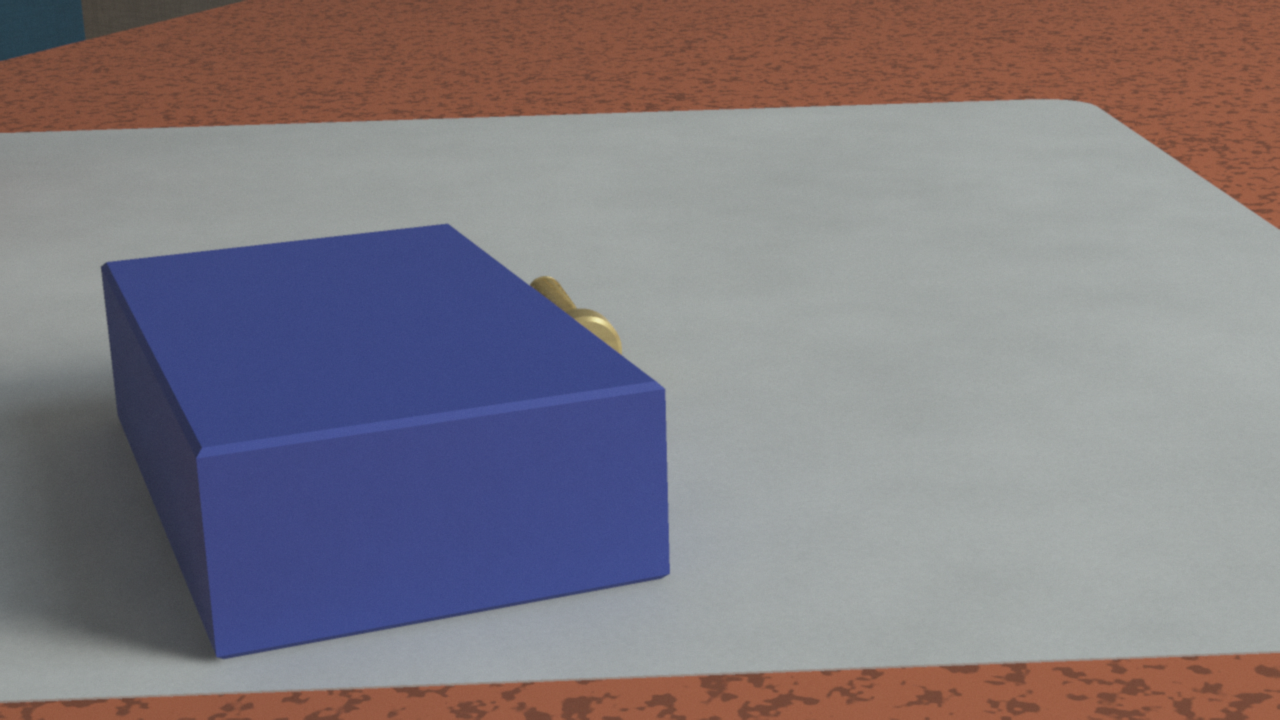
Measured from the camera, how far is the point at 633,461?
0.720ft

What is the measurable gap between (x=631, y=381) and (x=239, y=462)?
0.045m

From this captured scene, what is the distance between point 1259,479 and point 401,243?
0.407ft

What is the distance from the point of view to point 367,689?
0.202 metres

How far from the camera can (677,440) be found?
10.68 inches

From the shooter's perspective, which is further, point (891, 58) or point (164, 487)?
point (891, 58)

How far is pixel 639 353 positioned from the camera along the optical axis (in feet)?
1.020

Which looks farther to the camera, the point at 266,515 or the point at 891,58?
the point at 891,58

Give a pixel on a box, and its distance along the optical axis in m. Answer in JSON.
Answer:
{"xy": [379, 435], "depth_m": 0.207}

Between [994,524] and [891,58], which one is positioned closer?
[994,524]

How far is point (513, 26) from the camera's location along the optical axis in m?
0.692

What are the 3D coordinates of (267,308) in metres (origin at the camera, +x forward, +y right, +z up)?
(0.252, -0.048, 0.007)

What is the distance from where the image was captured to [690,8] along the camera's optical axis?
727mm

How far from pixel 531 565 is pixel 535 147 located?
0.269 meters

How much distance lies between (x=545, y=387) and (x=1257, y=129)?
309 millimetres

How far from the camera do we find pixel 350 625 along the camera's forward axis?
212 millimetres

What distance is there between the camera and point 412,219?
40.6cm

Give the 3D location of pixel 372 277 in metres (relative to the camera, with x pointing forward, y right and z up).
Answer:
(0.266, -0.037, 0.011)
